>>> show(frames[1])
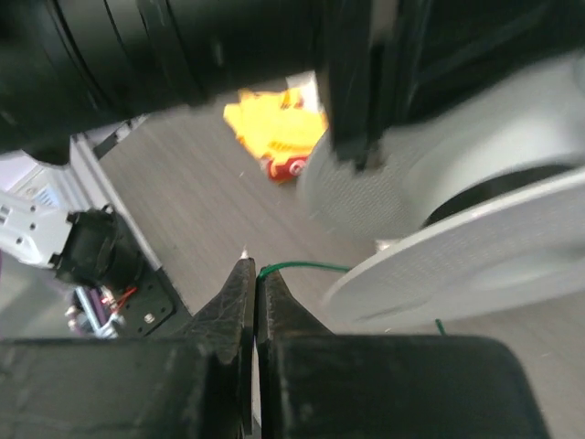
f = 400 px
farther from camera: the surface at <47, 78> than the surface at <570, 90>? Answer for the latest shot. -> Nope.
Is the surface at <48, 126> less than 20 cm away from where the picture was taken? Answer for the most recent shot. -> Yep.
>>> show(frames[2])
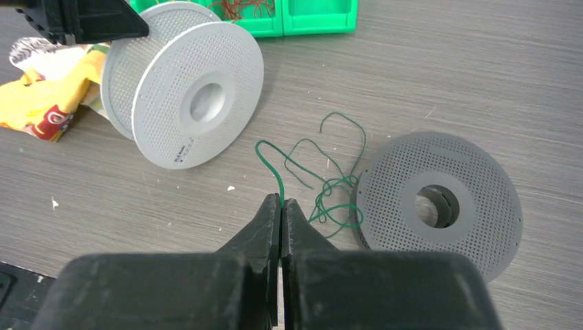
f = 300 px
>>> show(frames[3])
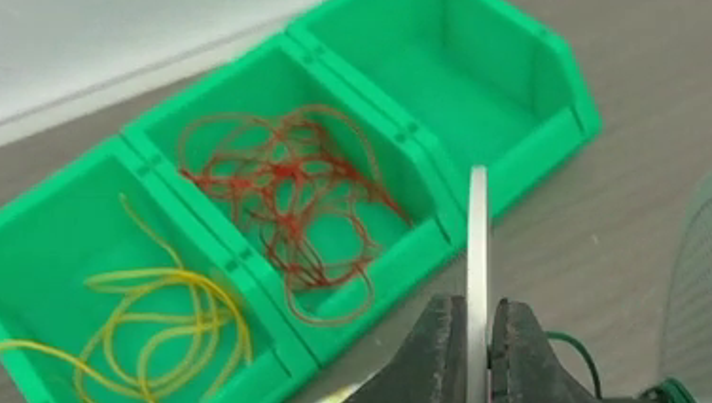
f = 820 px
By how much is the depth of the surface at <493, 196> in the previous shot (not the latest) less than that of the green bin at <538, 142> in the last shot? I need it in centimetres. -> 14.9 cm.
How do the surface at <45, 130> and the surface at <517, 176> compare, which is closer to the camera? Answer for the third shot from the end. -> The surface at <45, 130>.
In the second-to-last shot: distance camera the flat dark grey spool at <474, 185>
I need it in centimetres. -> 37.0 cm.
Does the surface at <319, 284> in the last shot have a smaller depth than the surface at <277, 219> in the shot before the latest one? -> Nope.
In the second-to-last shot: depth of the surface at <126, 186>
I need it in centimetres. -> 46.5 cm.
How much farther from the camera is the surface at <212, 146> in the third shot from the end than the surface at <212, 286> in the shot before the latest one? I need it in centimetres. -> 56.6 cm.
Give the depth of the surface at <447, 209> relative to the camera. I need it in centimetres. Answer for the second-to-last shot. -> 39.9 cm.
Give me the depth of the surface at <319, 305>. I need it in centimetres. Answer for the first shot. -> 46.6 cm.
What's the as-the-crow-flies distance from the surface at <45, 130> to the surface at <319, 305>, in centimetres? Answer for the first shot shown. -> 39.5 cm.
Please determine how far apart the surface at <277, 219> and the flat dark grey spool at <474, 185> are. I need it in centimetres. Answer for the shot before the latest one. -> 35.2 cm.
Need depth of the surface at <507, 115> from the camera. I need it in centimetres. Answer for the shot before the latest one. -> 46.6 cm.
